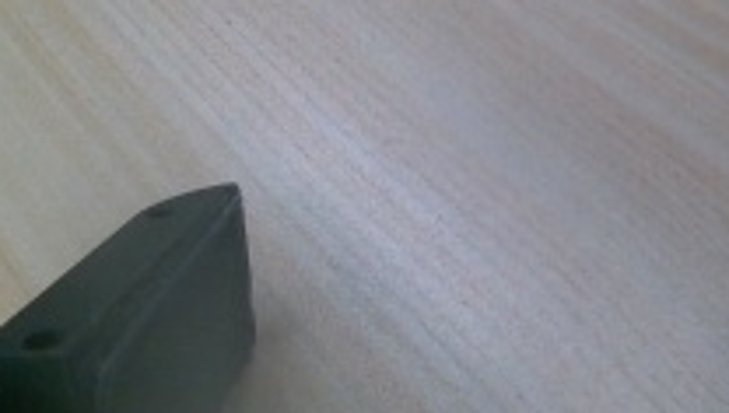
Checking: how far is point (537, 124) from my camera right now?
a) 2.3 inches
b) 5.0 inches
b)
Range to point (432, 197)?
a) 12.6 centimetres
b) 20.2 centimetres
a)
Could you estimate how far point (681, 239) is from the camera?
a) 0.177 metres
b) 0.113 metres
b)
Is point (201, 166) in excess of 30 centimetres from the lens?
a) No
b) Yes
a)
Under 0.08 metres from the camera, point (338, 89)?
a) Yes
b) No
b)
